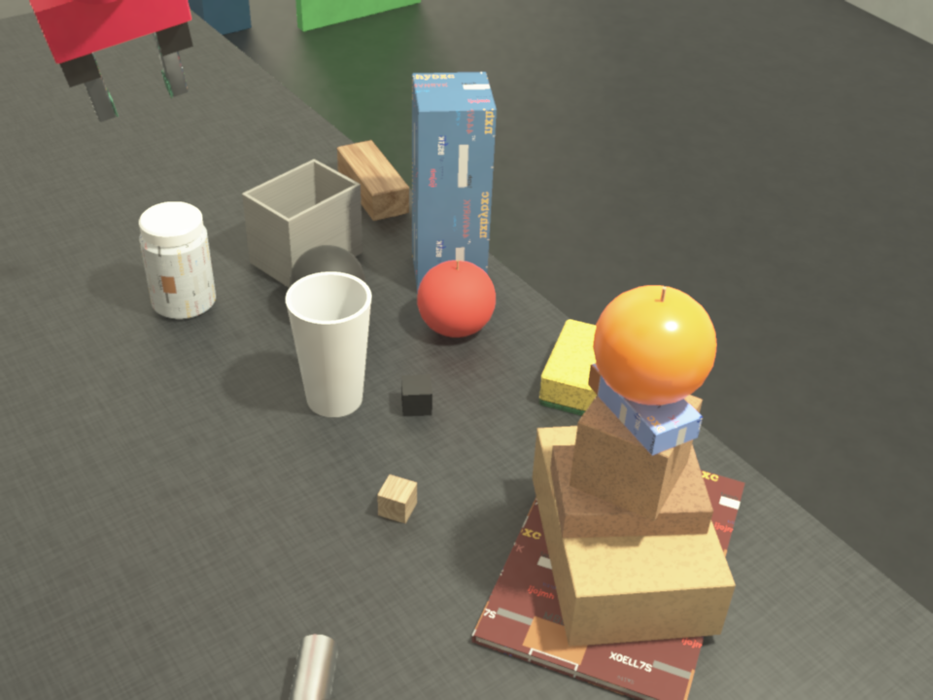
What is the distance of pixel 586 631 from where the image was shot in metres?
0.762

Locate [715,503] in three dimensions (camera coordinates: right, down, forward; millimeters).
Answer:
(198, 122, 880)

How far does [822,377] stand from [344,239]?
1.600 metres

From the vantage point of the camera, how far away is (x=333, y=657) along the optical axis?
74.7cm

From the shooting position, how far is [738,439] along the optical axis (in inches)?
89.09

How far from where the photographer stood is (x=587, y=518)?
2.495 ft

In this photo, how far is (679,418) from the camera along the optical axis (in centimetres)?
71.3

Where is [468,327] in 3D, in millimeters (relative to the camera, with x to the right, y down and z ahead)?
(2, -21, 1011)

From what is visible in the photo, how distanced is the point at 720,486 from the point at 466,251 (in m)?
0.338

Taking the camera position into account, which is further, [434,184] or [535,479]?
[434,184]

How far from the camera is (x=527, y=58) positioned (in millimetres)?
3586

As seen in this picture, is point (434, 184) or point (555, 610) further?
point (434, 184)

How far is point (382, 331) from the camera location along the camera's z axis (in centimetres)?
104.6

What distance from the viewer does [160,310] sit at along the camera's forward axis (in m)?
1.040

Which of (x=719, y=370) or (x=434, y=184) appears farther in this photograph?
(x=719, y=370)

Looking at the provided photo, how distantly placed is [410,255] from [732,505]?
437 millimetres

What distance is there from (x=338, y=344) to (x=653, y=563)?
1.008 ft
